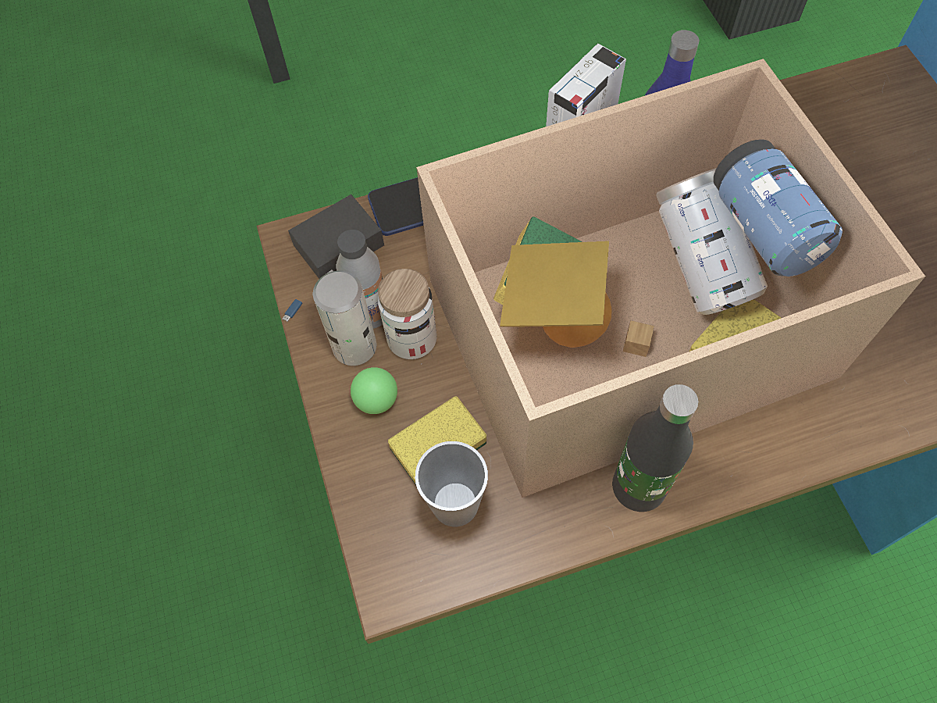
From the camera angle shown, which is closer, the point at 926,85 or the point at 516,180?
the point at 516,180

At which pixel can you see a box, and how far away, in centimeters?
(326,231), 106.0 centimeters

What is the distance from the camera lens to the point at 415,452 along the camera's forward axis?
3.063ft

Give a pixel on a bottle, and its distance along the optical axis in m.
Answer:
[656,451], 0.786 m

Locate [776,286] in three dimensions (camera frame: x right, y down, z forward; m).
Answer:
(0.377, -0.080, 1.038)

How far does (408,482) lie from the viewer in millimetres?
944

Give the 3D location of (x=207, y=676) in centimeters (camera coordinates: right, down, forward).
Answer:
(-51.4, 64.0, 167.1)

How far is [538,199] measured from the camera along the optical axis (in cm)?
97.9

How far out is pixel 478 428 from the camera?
37.20 inches

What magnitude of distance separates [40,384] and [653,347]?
1556mm

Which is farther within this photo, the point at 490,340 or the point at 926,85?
the point at 926,85

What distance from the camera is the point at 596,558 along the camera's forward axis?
0.901m

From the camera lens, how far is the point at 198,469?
186.9cm

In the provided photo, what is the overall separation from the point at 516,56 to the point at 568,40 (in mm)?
163

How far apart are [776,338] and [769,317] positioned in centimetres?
21.0

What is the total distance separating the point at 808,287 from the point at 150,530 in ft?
4.695

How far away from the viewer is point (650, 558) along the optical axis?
69.06 inches

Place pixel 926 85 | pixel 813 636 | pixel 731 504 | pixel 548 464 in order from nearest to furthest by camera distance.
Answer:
pixel 548 464 < pixel 731 504 < pixel 926 85 < pixel 813 636

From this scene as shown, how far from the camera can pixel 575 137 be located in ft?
2.967
